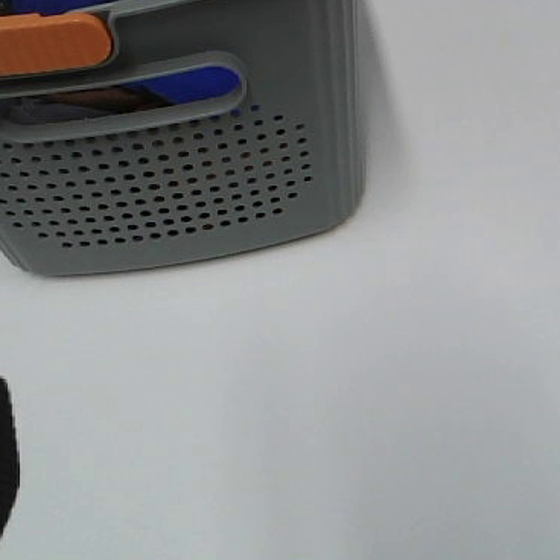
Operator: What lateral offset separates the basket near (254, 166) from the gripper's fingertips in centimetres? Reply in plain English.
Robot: 2.6 cm left.
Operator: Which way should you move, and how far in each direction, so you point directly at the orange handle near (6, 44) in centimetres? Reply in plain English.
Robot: You'd go 12.2 cm left and 3.3 cm up.
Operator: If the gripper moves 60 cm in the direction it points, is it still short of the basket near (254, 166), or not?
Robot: no
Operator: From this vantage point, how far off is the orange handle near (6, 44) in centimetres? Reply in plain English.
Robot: 31.2 cm, roughly.
